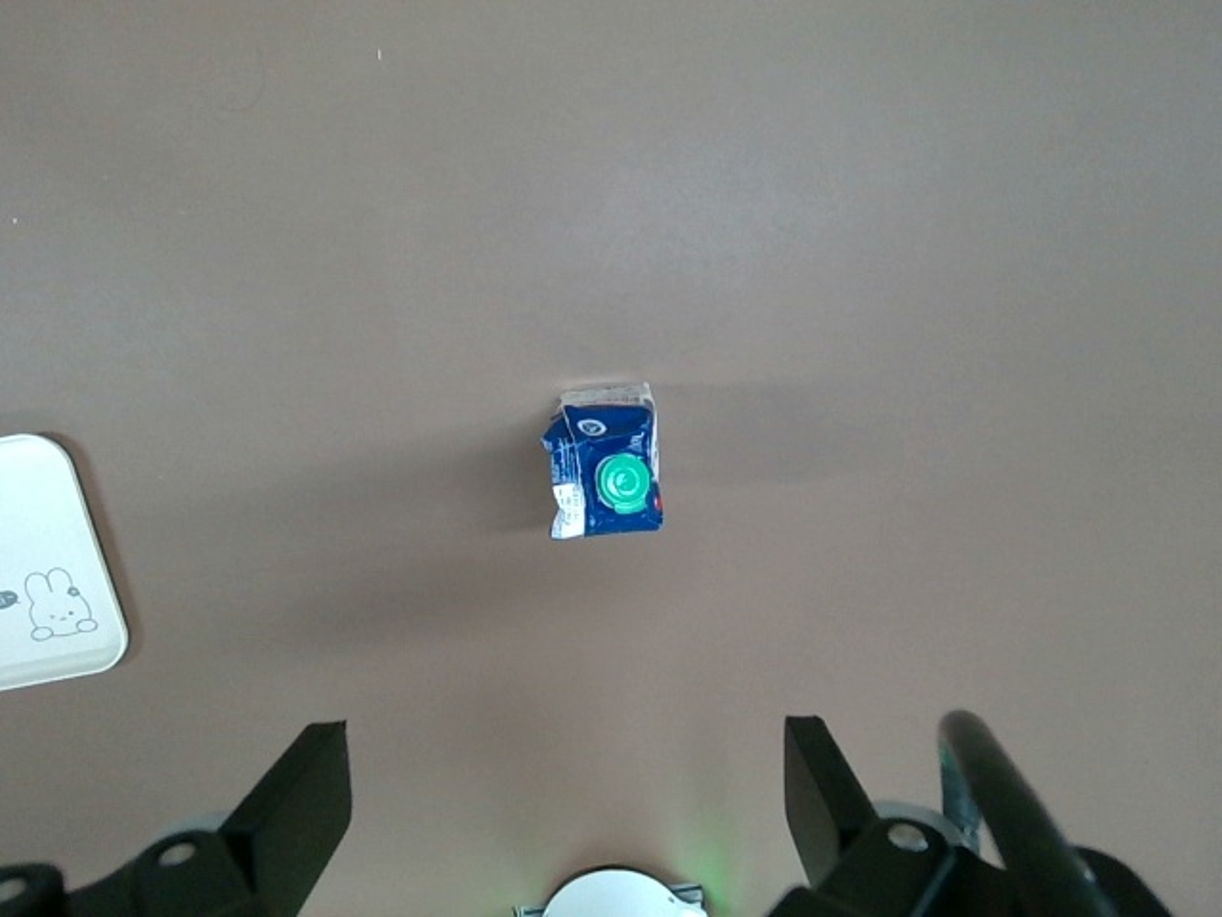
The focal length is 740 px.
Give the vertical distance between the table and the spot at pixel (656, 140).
Its height is 0 millimetres.
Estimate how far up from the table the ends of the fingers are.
The drop is 484 millimetres.
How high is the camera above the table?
The camera is at 633 millimetres.
